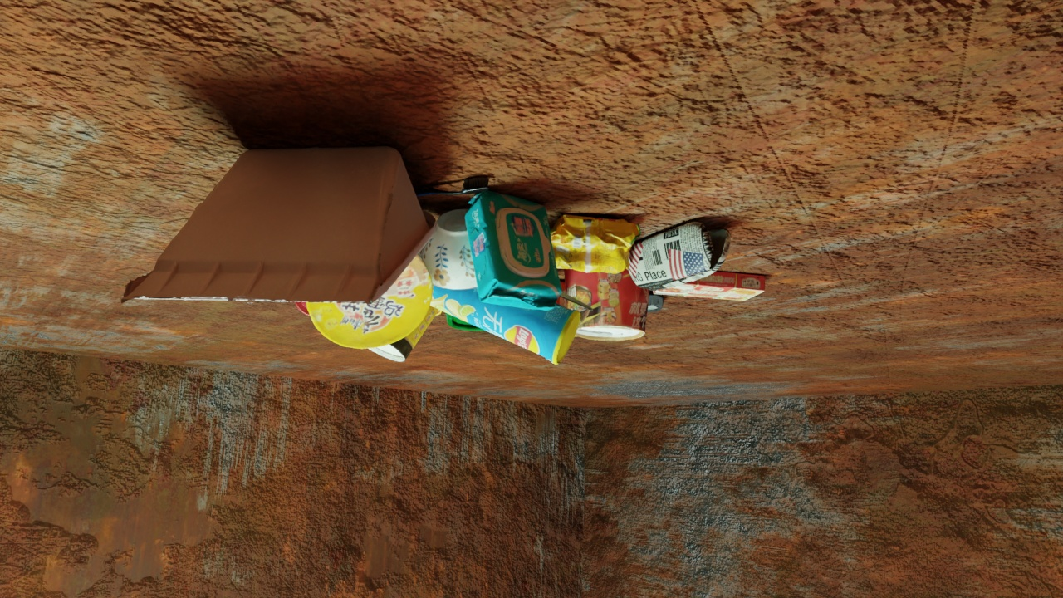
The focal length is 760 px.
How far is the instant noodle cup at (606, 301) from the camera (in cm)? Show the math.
Opposite edges: (565, 291), (648, 291)
True span ≈ 11.9 cm
Span in the image = 648 - 565 = 83 px
Distance = focal length × true span / span in the image = 760 × 11.9 / 83 = 109.0 cm
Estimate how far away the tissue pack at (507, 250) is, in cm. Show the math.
Opposite edges: (501, 193), (522, 308)
True span ≈ 12.9 cm
Span in the image = √((522 - 501)² + (308 - 193)²) = 117 px
Distance = focal length × true span / span in the image = 760 × 12.9 / 117 = 83.8 cm
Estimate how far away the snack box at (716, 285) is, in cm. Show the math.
Opposite edges: (665, 285), (762, 292)
True span ≈ 14.8 cm
Span in the image = √((762 - 665)² + (292 - 285)²) = 97 px
Distance = focal length × true span / span in the image = 760 × 14.8 / 97 = 116.0 cm
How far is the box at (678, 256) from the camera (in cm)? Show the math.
Opposite edges: (628, 268), (728, 241)
True span ≈ 13.0 cm
Span in the image = √((728 - 628)² + (268 - 241)²) = 104 px
Distance = focal length × true span / span in the image = 760 × 13.0 / 104 = 95.0 cm
